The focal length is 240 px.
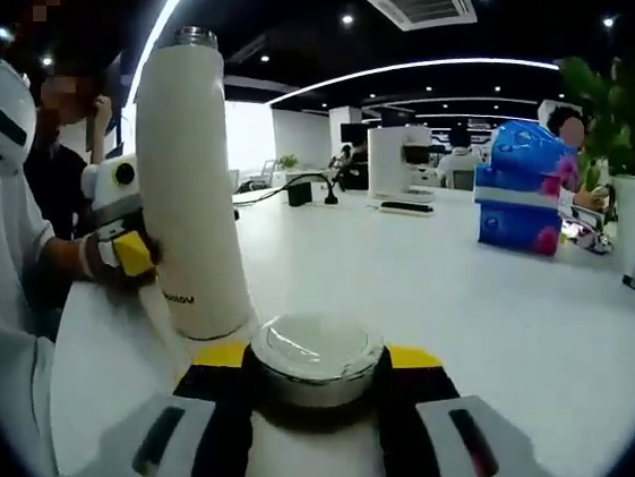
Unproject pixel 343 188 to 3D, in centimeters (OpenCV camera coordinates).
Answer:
(10.9, -20.8, 97.9)

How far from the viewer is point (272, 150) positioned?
5.590m

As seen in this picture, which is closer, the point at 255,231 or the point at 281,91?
the point at 255,231

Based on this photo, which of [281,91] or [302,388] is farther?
[281,91]

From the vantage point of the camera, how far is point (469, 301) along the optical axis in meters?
0.163

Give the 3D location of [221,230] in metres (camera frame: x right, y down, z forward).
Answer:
(-0.059, -0.005, 0.138)

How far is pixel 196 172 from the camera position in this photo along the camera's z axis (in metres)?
0.118

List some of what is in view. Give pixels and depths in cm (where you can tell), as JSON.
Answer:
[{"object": "white table", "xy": [426, 280], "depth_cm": 20.9}, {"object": "blue tissue packs", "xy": [518, 201]}, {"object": "water cup", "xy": [197, 189]}]

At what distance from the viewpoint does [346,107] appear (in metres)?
5.733

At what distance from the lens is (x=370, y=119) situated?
5960mm

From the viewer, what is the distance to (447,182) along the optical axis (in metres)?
2.053

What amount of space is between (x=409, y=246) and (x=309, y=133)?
6417 mm

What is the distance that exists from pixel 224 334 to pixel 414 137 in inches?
25.86

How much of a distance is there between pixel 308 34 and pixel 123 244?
13.135 ft

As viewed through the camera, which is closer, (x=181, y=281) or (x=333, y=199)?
(x=181, y=281)

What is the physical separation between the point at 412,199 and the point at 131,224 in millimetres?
641

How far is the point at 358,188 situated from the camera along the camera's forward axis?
3.115 ft

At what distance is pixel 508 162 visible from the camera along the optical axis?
0.222 meters
